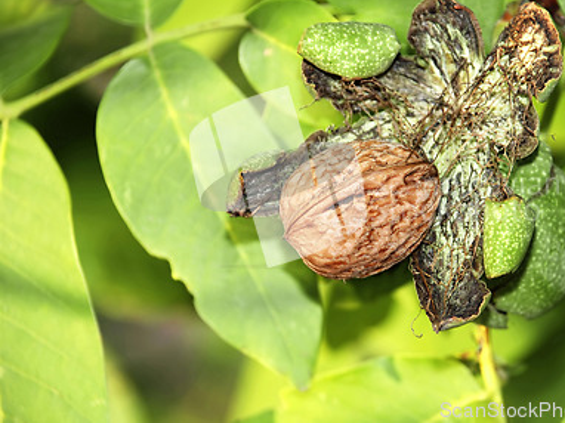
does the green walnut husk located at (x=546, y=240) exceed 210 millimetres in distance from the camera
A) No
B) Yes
B
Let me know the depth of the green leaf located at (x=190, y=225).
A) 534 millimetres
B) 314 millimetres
B
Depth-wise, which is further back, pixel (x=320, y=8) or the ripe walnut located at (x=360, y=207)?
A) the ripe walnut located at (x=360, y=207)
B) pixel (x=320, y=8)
B
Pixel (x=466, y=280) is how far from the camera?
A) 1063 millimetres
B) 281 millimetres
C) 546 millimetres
B
